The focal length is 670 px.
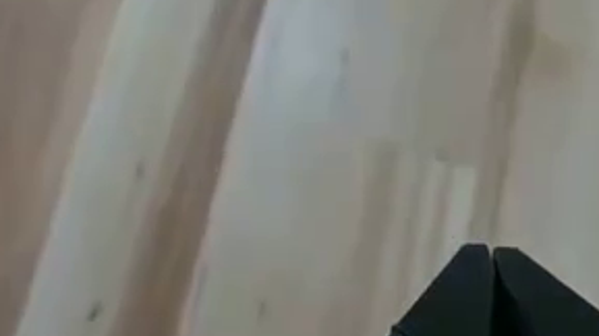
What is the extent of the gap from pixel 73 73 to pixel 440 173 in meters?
0.125

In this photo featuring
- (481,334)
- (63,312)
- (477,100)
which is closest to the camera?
(481,334)

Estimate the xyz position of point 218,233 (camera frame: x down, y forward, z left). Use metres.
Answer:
(0.021, 0.228, 0.025)

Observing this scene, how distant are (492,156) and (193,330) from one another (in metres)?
0.118

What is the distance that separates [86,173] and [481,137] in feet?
0.437

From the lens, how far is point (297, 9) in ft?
0.791

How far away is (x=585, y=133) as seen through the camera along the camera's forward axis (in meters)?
0.246

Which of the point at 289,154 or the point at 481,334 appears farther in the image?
the point at 289,154

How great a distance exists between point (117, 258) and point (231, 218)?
3.6 cm

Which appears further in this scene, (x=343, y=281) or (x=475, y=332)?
(x=343, y=281)

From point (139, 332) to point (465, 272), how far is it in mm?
153

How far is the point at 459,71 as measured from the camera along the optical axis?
0.244 metres

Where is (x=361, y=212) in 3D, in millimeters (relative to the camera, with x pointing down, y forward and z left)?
(15, 233, -22)

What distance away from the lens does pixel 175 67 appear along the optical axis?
0.234 meters

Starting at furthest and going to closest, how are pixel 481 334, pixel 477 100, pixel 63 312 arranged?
1. pixel 477 100
2. pixel 63 312
3. pixel 481 334

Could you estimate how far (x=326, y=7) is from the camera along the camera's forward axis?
0.242 meters

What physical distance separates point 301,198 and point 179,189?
1.54 inches

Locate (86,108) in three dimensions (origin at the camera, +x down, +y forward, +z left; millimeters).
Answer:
(-19, 230, 65)

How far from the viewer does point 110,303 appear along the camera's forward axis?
0.222m

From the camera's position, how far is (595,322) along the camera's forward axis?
0.238 ft

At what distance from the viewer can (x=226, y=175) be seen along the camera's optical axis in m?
0.231

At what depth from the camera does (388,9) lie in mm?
245
